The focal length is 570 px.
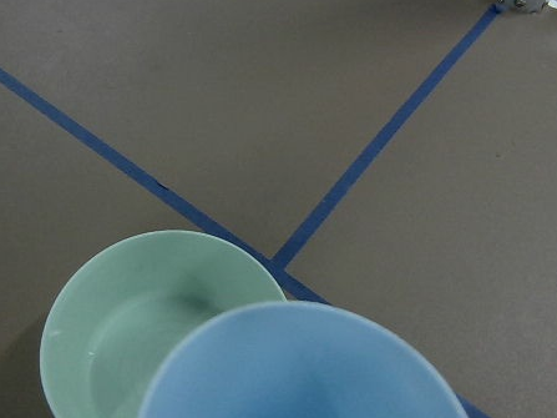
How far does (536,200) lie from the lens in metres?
0.408

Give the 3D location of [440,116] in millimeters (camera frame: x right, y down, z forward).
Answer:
(123, -71, 446)

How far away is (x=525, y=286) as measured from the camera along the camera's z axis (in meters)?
0.367

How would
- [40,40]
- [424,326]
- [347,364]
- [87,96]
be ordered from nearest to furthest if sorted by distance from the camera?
[347,364], [424,326], [87,96], [40,40]

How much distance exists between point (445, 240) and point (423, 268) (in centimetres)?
2.9

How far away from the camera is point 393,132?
431 millimetres

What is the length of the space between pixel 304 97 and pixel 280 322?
1.050 feet

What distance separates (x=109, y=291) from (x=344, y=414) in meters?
0.187

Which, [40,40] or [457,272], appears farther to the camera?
[40,40]

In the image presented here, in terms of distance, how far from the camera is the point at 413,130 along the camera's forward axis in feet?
1.424

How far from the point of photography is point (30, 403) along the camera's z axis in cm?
28.9

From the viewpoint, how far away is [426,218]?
0.388 meters

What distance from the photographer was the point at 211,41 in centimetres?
46.8

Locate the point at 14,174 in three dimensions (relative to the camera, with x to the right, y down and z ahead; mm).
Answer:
(-175, -23, 369)

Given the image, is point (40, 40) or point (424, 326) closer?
point (424, 326)

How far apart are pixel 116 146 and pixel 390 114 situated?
20.6 centimetres

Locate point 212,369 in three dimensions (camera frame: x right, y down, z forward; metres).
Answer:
(-0.016, 0.038, 0.139)

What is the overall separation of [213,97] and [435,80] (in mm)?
181

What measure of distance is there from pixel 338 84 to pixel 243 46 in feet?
0.279

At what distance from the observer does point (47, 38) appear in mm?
449

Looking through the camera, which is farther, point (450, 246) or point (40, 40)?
point (40, 40)

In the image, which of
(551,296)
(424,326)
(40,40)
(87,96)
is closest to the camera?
(424,326)

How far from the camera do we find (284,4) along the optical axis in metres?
0.508
